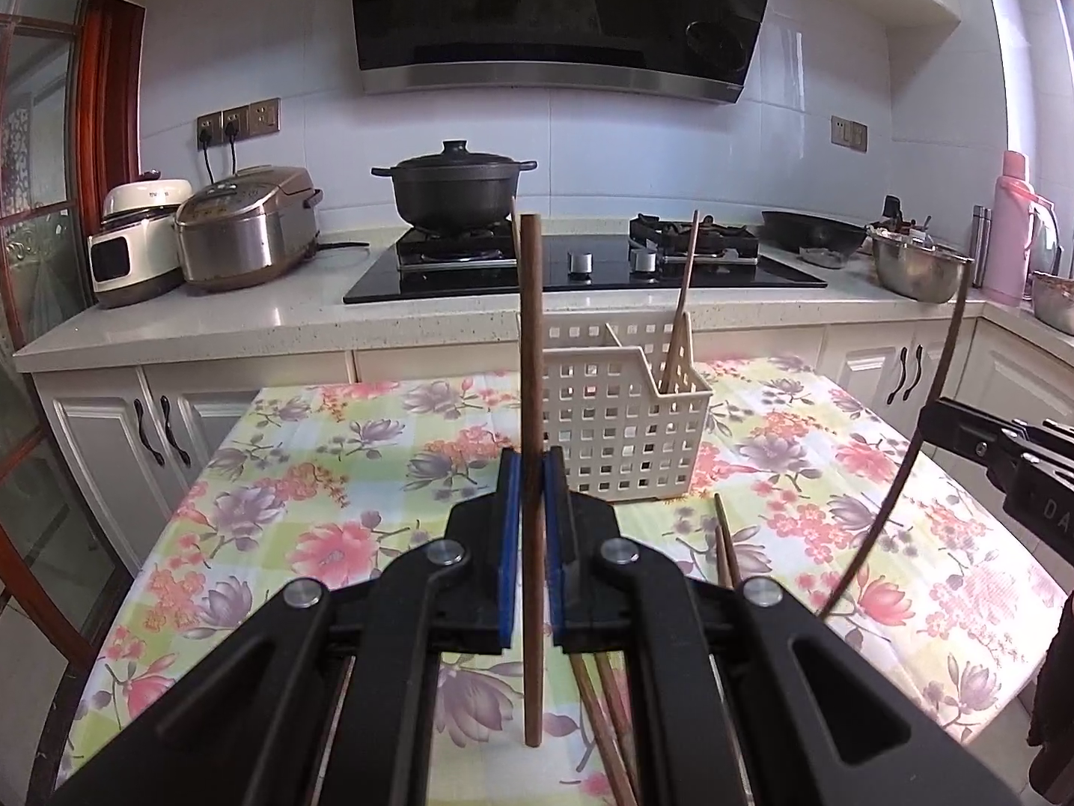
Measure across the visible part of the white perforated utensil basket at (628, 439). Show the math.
Physical size ≈ 16.2 cm
Edges: (624, 312), (629, 500)
Size in the image = sqrt((629 - 624)^2 + (500 - 312)^2) = 188 px
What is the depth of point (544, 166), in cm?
107.7
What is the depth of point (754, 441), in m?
0.459
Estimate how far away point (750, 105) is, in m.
1.059
